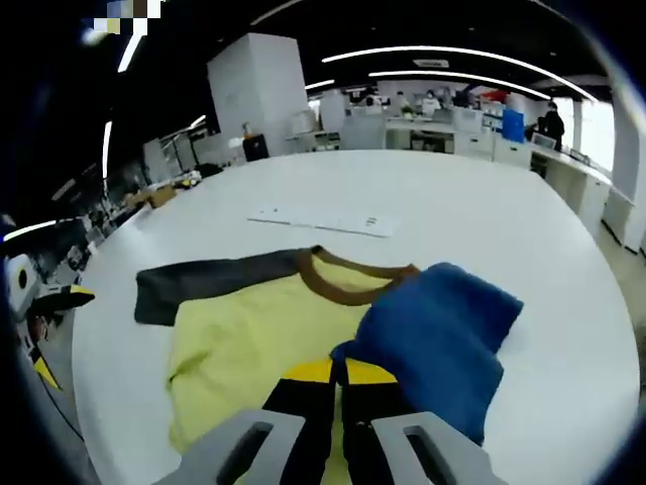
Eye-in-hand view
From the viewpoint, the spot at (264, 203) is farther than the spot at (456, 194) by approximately 10 centimeters.
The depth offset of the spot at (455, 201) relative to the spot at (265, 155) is -207 centimeters.
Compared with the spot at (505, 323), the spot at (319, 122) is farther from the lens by 199 centimeters.
